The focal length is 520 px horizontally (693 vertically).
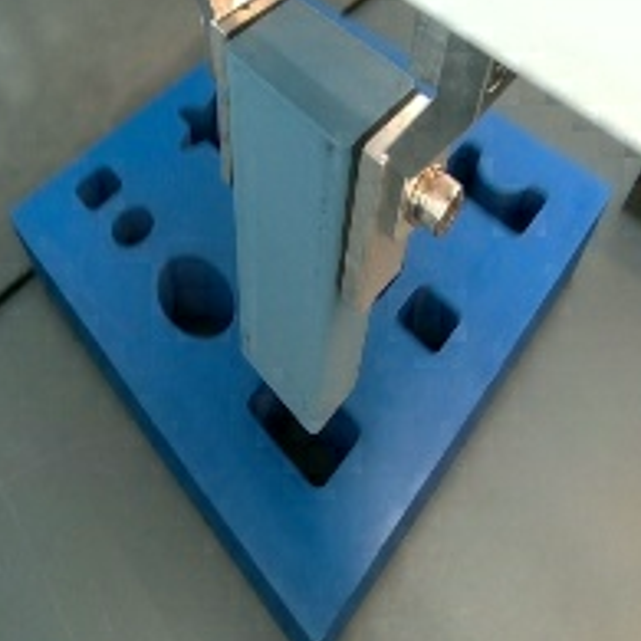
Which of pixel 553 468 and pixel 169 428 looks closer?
pixel 169 428

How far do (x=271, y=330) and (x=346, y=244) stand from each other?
0.173 feet

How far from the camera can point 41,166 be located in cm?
31.0

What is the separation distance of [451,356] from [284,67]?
0.140 m

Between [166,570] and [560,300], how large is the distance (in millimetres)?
244

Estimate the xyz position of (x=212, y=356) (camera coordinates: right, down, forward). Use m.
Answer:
(-0.049, 0.012, 0.229)

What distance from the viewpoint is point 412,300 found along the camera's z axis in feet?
0.827

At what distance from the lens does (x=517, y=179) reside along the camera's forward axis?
284 mm

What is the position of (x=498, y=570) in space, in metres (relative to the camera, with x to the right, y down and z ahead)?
(0.080, 0.085, 0.240)

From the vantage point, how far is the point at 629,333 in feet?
0.991

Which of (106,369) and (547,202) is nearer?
(106,369)

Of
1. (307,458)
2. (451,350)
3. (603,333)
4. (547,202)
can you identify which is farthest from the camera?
(603,333)

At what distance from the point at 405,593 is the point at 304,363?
0.362 feet

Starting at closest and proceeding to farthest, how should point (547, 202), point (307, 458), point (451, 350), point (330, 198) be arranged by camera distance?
point (330, 198), point (451, 350), point (307, 458), point (547, 202)

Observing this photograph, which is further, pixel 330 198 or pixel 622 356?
pixel 622 356

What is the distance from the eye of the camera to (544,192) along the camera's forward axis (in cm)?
28.0

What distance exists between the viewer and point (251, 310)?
183mm

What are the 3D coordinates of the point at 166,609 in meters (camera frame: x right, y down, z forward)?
(-0.070, 0.098, 0.227)

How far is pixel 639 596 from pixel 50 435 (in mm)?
288

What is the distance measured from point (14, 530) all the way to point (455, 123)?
24.6 centimetres

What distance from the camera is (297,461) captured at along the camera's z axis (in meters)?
0.256

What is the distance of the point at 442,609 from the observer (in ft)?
0.760

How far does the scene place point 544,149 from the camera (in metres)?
0.294
